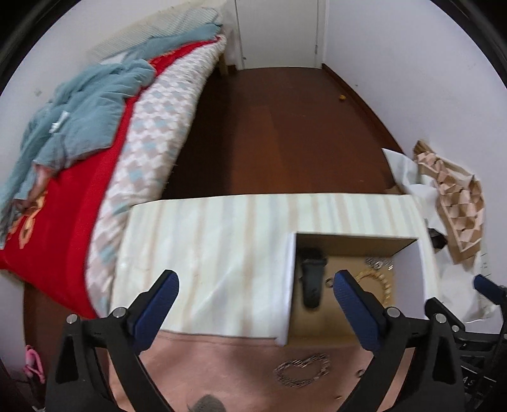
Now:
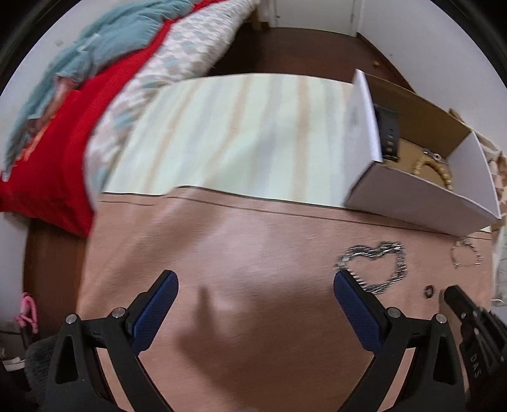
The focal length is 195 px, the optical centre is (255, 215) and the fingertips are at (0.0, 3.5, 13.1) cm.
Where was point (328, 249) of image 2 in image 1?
[268, 364]
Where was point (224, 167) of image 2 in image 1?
[194, 318]
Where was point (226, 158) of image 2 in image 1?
[194, 311]
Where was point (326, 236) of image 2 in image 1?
[266, 357]
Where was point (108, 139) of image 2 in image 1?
[100, 273]
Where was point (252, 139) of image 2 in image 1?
[210, 292]
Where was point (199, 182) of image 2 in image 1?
[180, 328]
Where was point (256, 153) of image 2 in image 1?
[214, 307]
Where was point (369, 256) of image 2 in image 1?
[298, 365]
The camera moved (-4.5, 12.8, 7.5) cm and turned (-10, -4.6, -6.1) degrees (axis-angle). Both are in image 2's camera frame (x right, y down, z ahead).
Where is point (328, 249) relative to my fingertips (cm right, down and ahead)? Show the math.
Same point in image 1: (268, 364)
Lens distortion: too large to triangulate
Depth: about 14.9 cm
Right of the camera: about 6.0 cm
Down from the camera: about 2.8 cm
Offset = (right, down, depth) - fingertips = (6.0, 2.8, 14.9) - (0.0, 3.5, 13.1) = (6.0, -0.7, 1.8) cm
Is that point where the fingertips would close? no
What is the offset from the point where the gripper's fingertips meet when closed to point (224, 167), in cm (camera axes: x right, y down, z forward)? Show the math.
Same point in image 1: (194, 318)
Lens distortion: too large to triangulate
Depth: about 17.1 cm
Right of the camera = (x - centre x) * depth / focal length = (224 - 255) * 17.1 / 195 = -2.7 cm
Down from the camera = (y - centre y) * depth / focal length = (167 - 215) * 17.1 / 195 = -4.2 cm
Offset = (right, down, depth) - fingertips = (-2.7, -4.2, 17.1) - (0.0, 3.5, 13.1) = (-2.7, -7.7, 4.0) cm
Is that point where the fingertips would close? no
